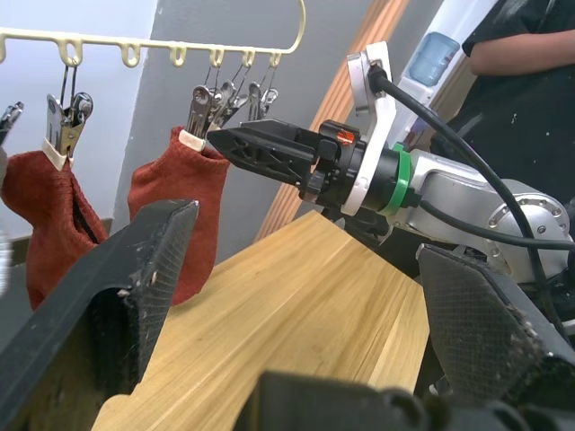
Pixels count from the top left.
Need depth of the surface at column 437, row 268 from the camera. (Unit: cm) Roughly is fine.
10 centimetres from the camera.
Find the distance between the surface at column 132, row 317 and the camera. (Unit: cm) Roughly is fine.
Roughly 6 centimetres from the viewpoint.
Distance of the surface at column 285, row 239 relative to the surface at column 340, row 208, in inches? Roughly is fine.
My estimate is 14 inches.
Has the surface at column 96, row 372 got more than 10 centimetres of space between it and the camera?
No
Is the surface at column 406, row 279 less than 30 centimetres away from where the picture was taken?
No
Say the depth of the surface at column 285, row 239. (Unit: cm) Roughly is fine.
Close to 60 centimetres.
